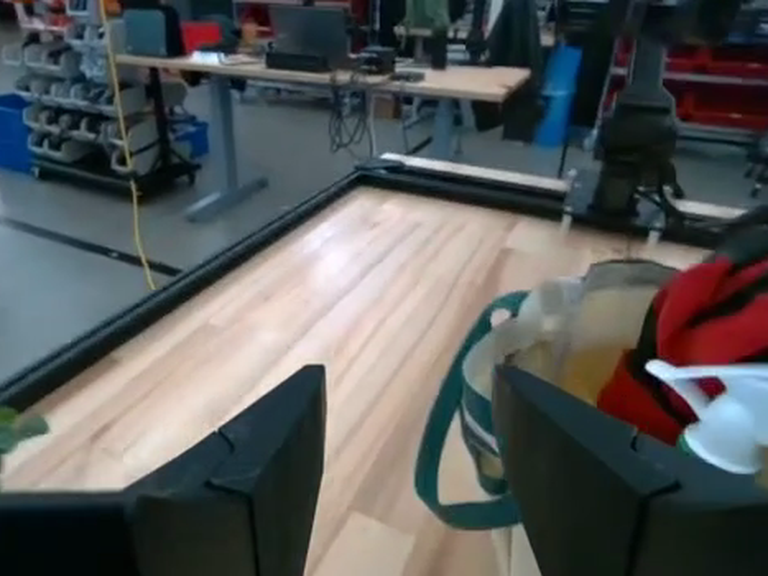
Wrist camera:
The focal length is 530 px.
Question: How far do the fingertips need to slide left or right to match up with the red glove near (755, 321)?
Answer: right by 5.4 in

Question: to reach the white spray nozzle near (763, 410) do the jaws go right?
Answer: yep

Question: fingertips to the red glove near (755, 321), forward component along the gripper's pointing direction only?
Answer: about 3.5 in

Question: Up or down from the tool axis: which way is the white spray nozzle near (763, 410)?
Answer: down

